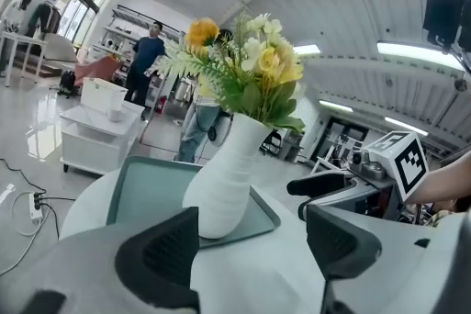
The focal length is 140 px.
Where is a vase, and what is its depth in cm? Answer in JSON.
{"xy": [226, 183], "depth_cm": 17.9}
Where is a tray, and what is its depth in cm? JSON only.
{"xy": [143, 183], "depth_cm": 23.1}
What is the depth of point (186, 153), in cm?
123.1
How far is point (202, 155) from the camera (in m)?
2.145
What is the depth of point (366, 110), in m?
3.370
